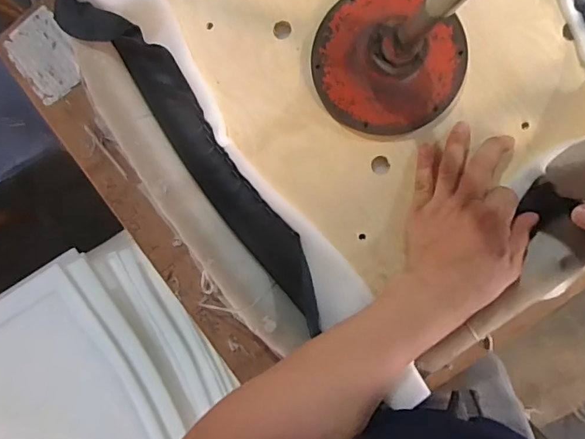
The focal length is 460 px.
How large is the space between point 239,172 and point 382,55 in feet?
0.573

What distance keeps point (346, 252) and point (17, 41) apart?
0.454 m

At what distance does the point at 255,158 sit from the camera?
46.8 centimetres

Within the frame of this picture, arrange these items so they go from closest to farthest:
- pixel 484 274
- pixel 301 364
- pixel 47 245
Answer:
pixel 301 364, pixel 484 274, pixel 47 245

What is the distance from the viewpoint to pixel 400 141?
0.479 metres

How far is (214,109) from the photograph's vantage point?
1.524 feet

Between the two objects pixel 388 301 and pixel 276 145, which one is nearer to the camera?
pixel 388 301

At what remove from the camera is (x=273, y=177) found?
468 mm

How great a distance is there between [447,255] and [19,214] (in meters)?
1.434

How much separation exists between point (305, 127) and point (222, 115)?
8.5cm

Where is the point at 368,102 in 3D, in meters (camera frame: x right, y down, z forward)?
(0.073, -0.115, 0.460)

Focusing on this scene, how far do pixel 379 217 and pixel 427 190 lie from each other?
0.054 m

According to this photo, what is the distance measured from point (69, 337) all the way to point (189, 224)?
678mm

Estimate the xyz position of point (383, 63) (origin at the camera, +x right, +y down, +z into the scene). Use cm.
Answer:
(8.1, -14.2, 42.3)

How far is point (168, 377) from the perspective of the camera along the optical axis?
1166 mm

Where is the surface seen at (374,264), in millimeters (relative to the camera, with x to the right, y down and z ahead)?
(82, 46, 493)

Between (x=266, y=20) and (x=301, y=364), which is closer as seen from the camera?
(x=301, y=364)

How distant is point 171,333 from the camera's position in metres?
1.193

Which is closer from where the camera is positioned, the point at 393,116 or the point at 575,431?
the point at 393,116

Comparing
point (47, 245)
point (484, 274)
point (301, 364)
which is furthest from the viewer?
point (47, 245)

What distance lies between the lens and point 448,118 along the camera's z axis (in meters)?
0.475

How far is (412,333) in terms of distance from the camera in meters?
0.416

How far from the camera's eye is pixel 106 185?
1.709 ft
